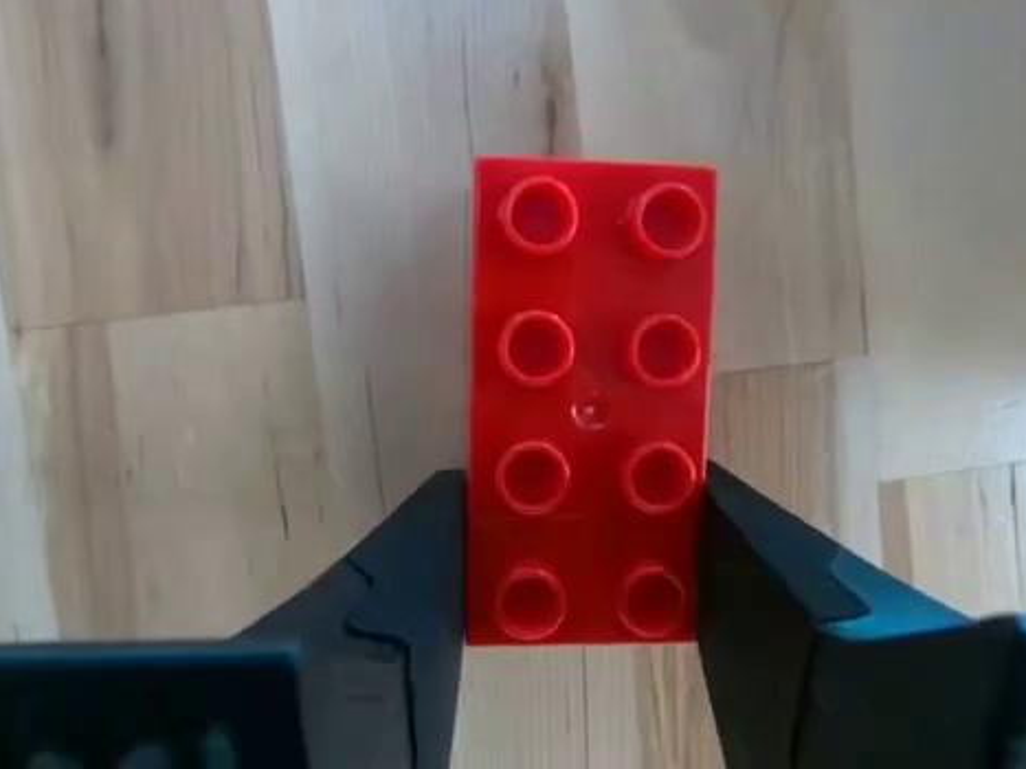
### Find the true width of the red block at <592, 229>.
3.0 centimeters

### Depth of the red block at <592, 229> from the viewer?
8.8 centimeters

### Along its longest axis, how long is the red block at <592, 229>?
6.1 centimeters

